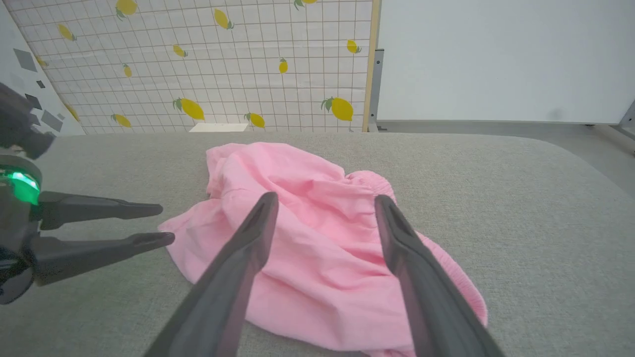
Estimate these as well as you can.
- Give the depth of the spot at (568, 44) relative to the camera. (Unit: cm) Reply in plain English.
- 74 cm, roughly.
- How far away from the viewer does the wooden-framed grid screen at (223, 65) sit? (Unit: cm) Reply in plain English.
- Close to 76 cm.
- What's the depth of the spot at (556, 138) in this frame? (Unit: cm) Reply in plain English.
- 89 cm or so.
- Give the depth of the spot at (293, 98) relative to the camera. (Unit: cm) Reply in plain English.
- Close to 80 cm.
